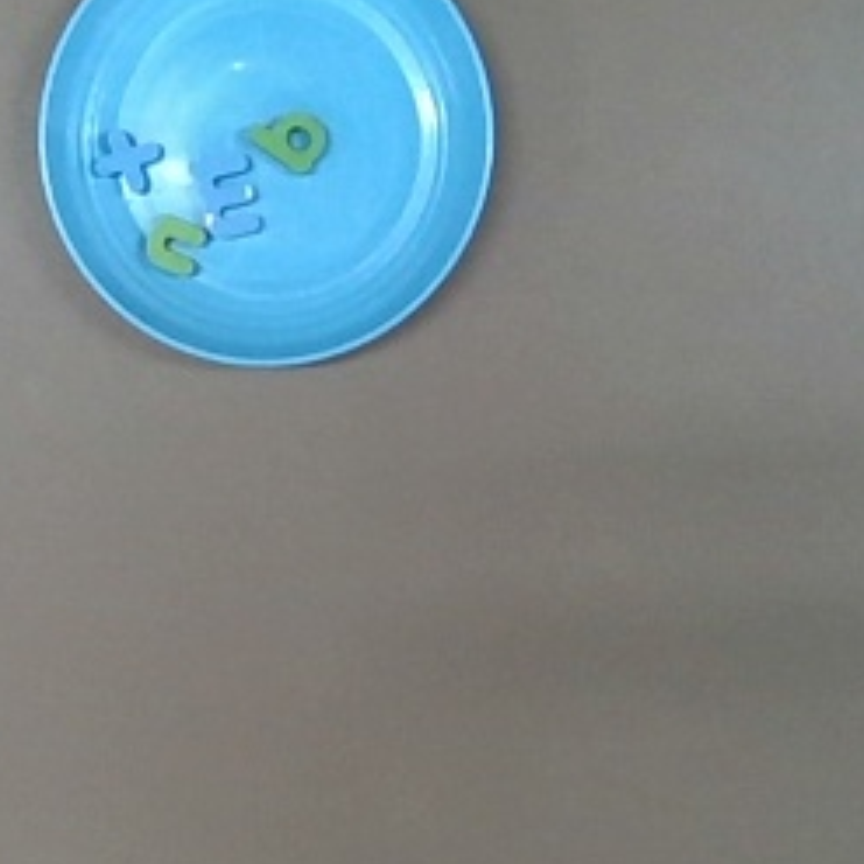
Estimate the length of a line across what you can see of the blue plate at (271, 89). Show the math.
Physical size ≈ 19.9 cm
Edge pixels: (40, 136), (491, 136)
Apparent size = 491 − 40 = 451 px
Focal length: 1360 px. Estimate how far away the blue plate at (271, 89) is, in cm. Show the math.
Depth = focal length × physical size ÷ apparent size = 1360 × 19.9 ÷ 451 = 60.0 cm
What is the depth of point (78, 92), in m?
0.604
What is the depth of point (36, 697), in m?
0.650
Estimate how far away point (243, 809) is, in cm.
65.4
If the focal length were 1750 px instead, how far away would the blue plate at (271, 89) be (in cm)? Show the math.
Depth = focal length × physical size ÷ apparent size = 1750 × 19.9 ÷ 451 = 77.2 cm
